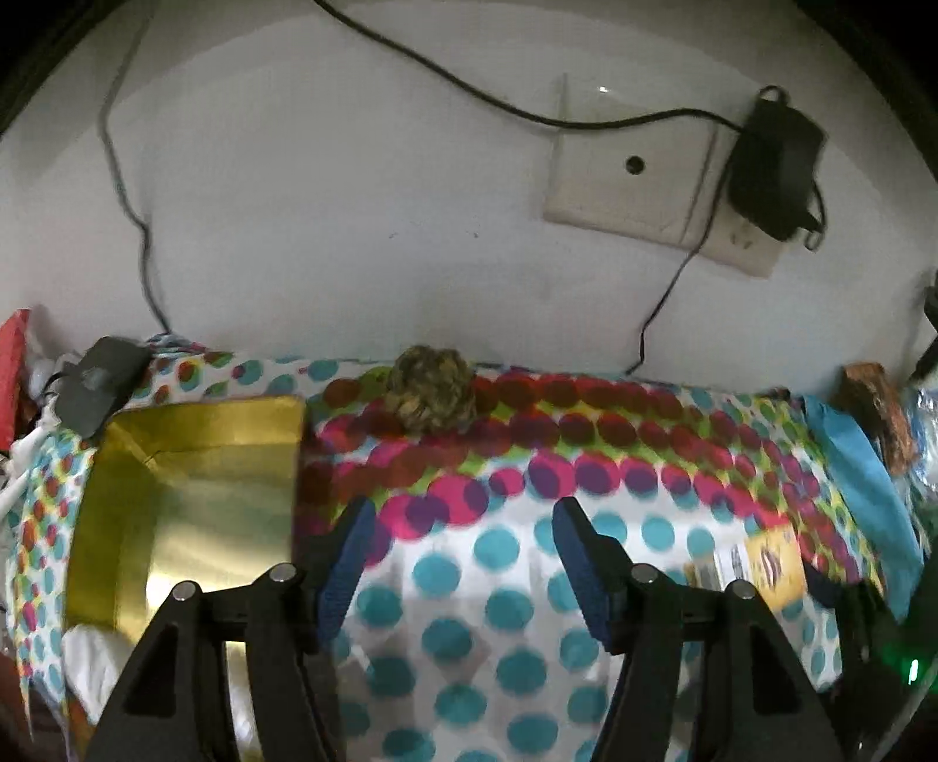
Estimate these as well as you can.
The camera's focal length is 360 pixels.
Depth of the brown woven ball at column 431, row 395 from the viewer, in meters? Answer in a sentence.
Seen from the camera, the brown woven ball at column 431, row 395 lies at a depth of 0.183 meters.
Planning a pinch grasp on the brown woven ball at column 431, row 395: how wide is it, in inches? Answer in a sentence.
The brown woven ball at column 431, row 395 is roughly 1.9 inches across.
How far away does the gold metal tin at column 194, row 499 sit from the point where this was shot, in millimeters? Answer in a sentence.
The estimated depth of the gold metal tin at column 194, row 499 from the camera is 173 millimeters.
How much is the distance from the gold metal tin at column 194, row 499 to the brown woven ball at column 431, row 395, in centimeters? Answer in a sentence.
The gold metal tin at column 194, row 499 and the brown woven ball at column 431, row 395 are 16.4 centimeters apart.
